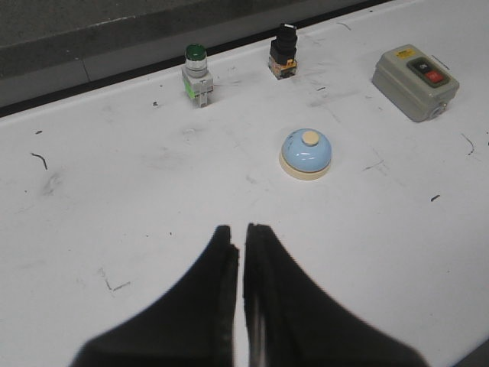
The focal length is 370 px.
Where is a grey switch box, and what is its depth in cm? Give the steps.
Position in the image: (408, 76)
Edges: (382, 55), (444, 109)
Span in the image = √((444 - 382)² + (109 - 55)²) = 82 px
True span ≈ 10.9 cm
Depth = focal length × true span / span in the image = 370 × 10.9 / 82 = 49.2 cm
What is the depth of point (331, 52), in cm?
58.6
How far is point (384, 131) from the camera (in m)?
0.497
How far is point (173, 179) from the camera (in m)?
0.436
